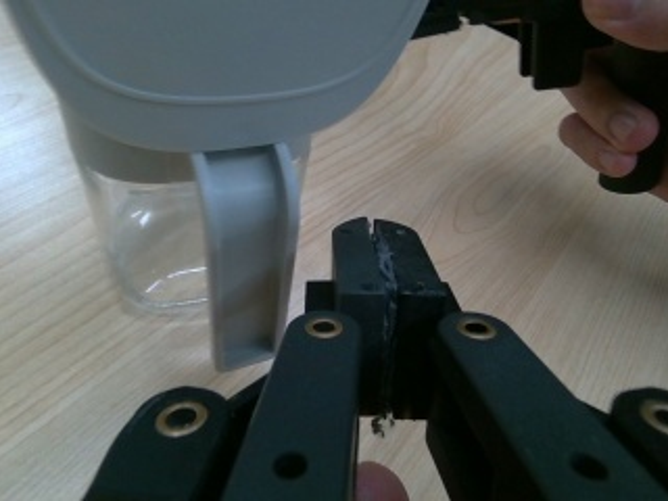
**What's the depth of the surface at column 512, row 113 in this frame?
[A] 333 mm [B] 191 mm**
A

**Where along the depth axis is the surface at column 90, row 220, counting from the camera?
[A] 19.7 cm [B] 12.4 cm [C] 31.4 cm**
A

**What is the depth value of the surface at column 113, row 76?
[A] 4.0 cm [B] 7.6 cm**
B

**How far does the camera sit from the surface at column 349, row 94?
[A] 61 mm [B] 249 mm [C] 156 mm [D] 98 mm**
D

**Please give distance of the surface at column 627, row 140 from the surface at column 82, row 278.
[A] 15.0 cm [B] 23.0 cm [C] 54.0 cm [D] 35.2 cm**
B

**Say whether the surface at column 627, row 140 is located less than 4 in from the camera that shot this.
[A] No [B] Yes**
A

